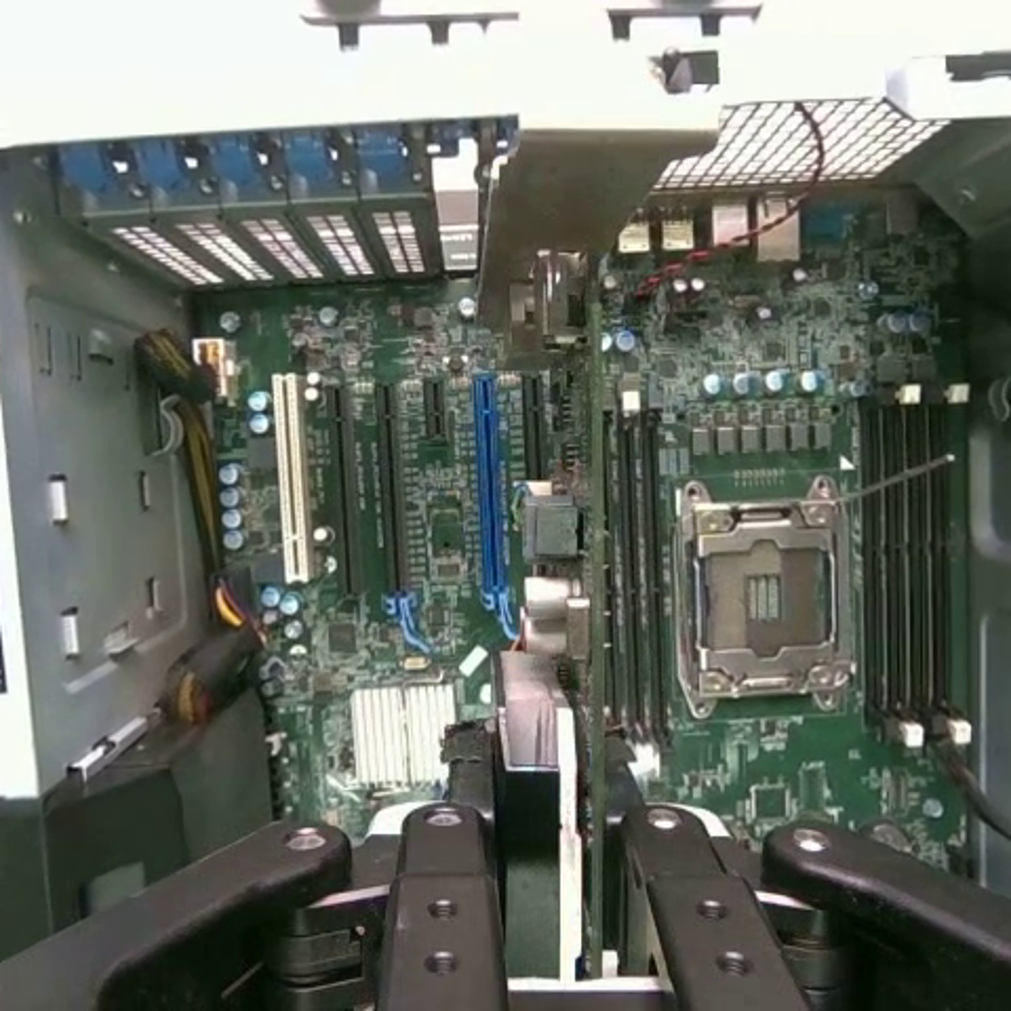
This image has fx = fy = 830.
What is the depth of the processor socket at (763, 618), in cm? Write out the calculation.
Real size ≈ 8.4 cm
Endpoints: (757, 503), (767, 696)
Apparent size = √((767 - 757)² + (696 - 503)²) = 193 px
Depth = focal length · real size / apparent size = 830 · 8.4 / 193 = 36.1 cm
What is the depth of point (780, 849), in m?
0.102
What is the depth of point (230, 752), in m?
0.299
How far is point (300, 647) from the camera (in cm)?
35.4
